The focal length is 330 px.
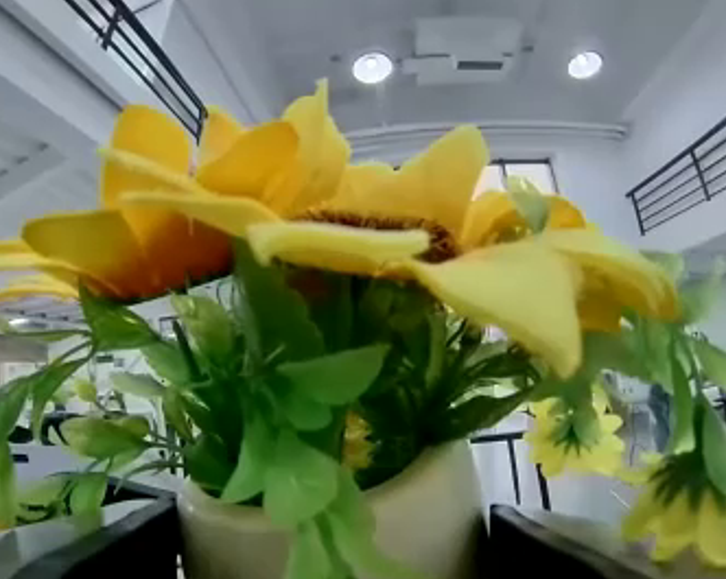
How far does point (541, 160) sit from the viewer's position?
5044 millimetres

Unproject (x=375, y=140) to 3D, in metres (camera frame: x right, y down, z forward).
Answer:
(0.189, -2.195, 4.774)

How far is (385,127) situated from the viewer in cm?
469.6

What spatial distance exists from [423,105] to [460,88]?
0.58 m

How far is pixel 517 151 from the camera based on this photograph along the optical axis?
5006 mm

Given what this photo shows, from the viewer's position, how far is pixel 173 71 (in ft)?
7.99

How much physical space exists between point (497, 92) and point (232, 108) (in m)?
3.62

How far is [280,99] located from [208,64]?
148.3 centimetres

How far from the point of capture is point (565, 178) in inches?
185.89

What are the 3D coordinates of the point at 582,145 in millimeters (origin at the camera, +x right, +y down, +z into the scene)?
(3556, -2431, 4798)

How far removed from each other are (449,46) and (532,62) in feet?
3.96

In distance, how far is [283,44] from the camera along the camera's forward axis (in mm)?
3853

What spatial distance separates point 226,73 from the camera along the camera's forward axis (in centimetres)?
364.8

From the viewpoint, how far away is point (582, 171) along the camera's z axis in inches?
184.69

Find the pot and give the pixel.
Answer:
(418, 534)
